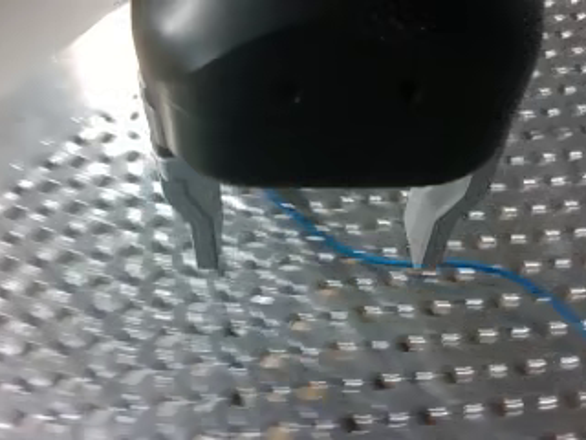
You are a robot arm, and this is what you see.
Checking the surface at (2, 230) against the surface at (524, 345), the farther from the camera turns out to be the surface at (2, 230).
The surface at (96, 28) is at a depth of 340 mm.
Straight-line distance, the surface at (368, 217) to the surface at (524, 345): 84 mm.
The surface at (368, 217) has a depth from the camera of 259 mm.
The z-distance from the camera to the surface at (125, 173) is 278 mm.
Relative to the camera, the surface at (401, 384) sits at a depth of 216 mm.
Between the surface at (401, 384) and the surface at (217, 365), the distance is 73 mm.
